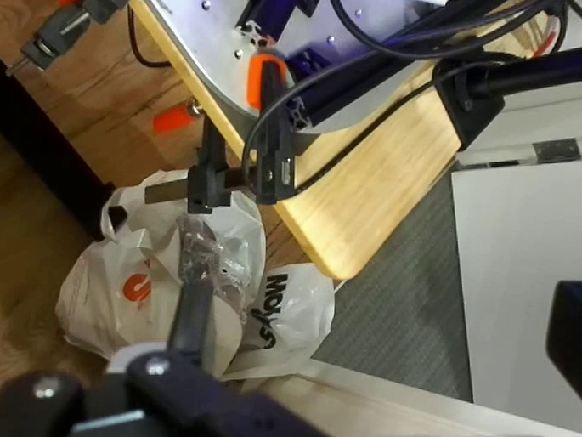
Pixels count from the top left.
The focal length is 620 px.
Comparing the point at (267, 295) and the point at (100, 434), the more distant object is the point at (267, 295).
Depth comparison of the point at (66, 354) and the point at (308, 151): the farther is the point at (66, 354).
The distance from the camera to the point at (556, 163) is 1425 mm.
From the viewpoint of this photo, the point at (2, 346) is 1055 mm away.
As the crow flies, the point at (2, 346) to the point at (66, 354) is 114 mm.
The segment joining the point at (82, 239) and the point at (267, 295) has a length of 361 mm.
